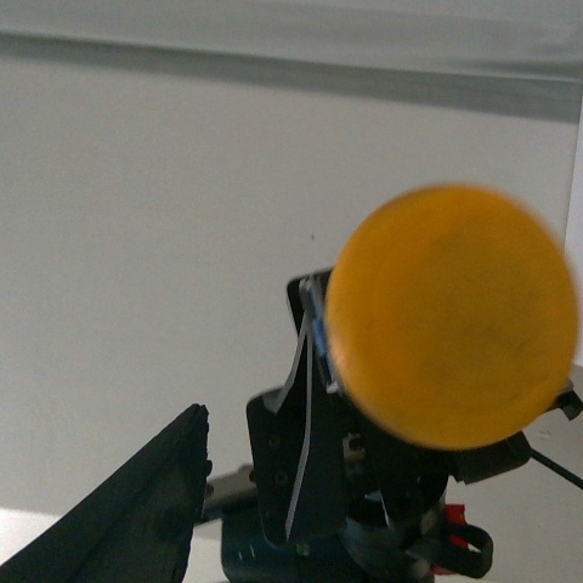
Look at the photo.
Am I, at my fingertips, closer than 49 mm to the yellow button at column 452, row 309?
yes
